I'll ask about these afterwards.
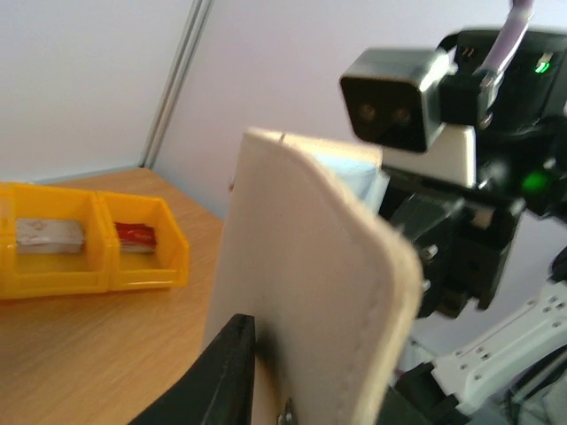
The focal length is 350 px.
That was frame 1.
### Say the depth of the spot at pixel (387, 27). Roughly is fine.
65 centimetres

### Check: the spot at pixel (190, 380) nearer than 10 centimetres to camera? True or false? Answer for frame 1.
True

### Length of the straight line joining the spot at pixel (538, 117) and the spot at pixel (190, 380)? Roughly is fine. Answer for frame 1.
25 centimetres

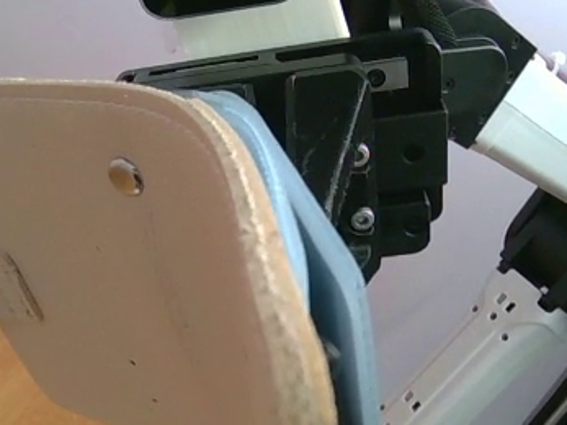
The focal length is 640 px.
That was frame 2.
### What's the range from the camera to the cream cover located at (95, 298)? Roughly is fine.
13 centimetres

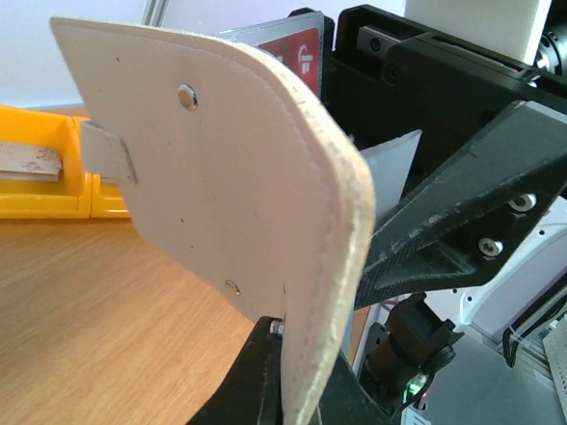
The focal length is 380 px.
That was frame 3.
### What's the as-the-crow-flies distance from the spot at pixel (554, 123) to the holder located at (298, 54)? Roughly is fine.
9 centimetres

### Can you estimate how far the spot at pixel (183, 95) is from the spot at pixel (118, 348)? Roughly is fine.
39 centimetres

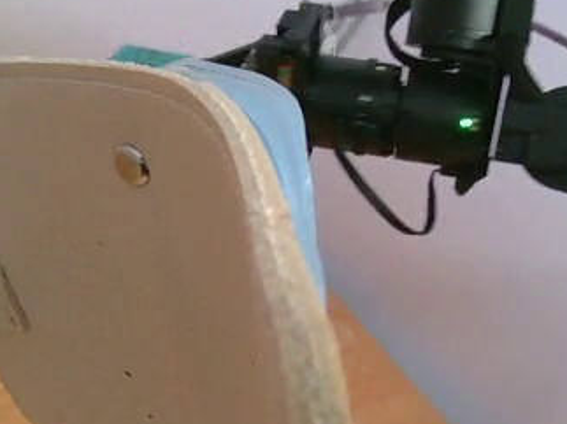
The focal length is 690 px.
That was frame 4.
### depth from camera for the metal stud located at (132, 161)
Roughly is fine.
12 centimetres

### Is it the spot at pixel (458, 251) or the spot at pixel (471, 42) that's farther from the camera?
The spot at pixel (458, 251)

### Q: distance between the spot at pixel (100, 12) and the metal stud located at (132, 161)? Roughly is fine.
66 centimetres

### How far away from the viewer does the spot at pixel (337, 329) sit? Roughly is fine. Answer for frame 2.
9 centimetres

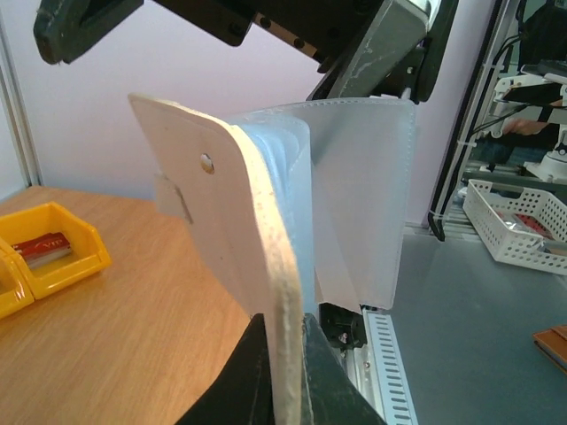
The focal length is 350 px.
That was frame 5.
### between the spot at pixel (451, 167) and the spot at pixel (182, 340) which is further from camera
The spot at pixel (451, 167)

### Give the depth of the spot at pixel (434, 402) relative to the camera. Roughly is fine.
45 centimetres

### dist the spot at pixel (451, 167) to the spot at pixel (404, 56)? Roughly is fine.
71 centimetres

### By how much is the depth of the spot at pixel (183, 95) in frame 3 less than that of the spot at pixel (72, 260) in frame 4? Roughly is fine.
5 centimetres

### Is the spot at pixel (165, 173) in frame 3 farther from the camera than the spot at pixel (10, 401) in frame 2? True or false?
False

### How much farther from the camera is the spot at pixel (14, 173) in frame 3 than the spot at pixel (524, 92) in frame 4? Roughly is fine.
15 centimetres

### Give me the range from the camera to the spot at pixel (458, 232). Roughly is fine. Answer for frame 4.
85 centimetres

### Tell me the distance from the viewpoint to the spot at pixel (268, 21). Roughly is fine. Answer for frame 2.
18 centimetres

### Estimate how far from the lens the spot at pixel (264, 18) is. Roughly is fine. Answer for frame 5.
17 centimetres

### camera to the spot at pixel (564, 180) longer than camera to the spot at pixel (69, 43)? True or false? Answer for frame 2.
False

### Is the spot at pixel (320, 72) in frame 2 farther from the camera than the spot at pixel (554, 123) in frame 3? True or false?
True

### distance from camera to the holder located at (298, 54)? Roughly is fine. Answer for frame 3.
14 centimetres

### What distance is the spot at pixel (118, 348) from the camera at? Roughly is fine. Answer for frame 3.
41 centimetres

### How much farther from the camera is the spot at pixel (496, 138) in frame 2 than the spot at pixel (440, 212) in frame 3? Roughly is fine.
24 centimetres

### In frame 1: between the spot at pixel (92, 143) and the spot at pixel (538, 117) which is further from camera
The spot at pixel (92, 143)

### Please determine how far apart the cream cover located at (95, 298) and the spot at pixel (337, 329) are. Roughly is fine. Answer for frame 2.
6 centimetres

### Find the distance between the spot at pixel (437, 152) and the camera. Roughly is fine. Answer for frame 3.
14 centimetres

